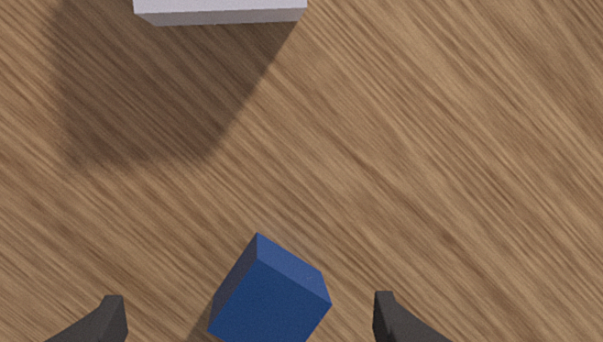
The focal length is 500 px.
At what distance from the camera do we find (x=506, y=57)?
0.154 metres

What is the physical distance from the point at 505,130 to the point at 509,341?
0.240 ft

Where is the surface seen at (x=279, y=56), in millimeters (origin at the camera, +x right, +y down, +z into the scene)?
(-7, -34, 148)

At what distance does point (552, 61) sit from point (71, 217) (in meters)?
0.156

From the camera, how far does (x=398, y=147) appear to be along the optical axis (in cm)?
15.6

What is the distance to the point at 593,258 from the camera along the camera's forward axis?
169 millimetres

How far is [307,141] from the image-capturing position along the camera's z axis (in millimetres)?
153

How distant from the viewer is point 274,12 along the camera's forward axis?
0.418ft

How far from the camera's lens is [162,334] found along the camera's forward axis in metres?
0.160

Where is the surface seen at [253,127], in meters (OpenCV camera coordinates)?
(-0.015, -0.013, 0.151)

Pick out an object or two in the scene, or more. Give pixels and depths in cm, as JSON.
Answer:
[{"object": "cube", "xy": [268, 303], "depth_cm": 13.4}]

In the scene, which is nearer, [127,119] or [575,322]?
[127,119]

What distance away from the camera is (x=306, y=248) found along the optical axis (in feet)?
0.522

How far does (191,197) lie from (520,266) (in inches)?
4.37

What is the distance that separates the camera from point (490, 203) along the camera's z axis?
162 millimetres
